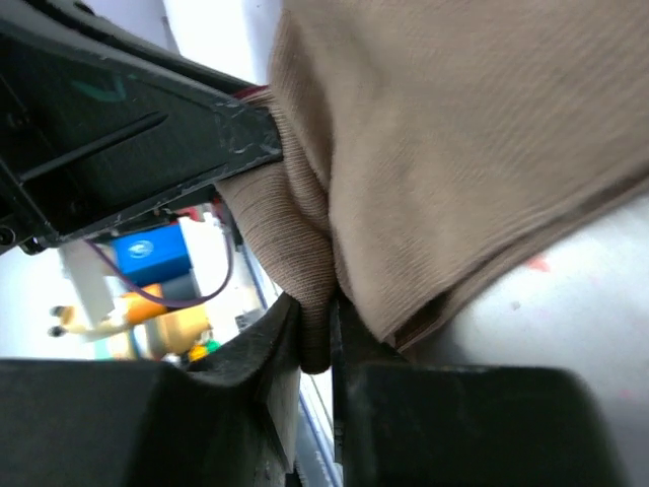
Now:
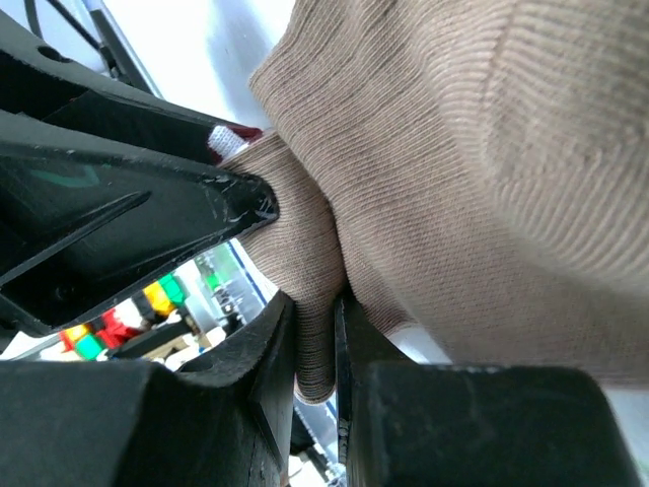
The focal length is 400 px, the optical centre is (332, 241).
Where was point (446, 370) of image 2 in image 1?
on the gripper
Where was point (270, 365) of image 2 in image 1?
on the gripper
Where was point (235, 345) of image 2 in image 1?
on the gripper
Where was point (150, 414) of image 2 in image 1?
on the gripper
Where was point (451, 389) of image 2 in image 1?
on the gripper
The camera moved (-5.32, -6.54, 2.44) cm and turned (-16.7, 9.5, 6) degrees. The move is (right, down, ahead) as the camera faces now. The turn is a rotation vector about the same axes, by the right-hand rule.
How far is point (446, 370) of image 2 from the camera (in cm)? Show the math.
Same point in image 1: it moves with the camera, so can't triangulate
Depth ≈ 3.4 cm
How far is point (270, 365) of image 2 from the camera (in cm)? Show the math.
Same point in image 1: it moves with the camera, so can't triangulate
Depth ≈ 8.1 cm
